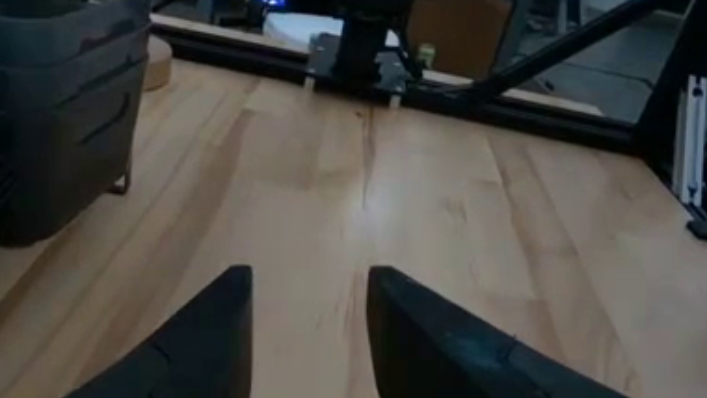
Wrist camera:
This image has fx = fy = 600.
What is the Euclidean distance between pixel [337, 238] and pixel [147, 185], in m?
0.161 meters

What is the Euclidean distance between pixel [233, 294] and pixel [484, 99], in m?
0.734 meters

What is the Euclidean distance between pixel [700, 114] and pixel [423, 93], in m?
0.303 meters

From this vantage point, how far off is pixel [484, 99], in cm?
78.9 centimeters

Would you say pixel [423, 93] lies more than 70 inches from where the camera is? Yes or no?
no

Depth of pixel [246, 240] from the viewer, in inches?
17.4 inches

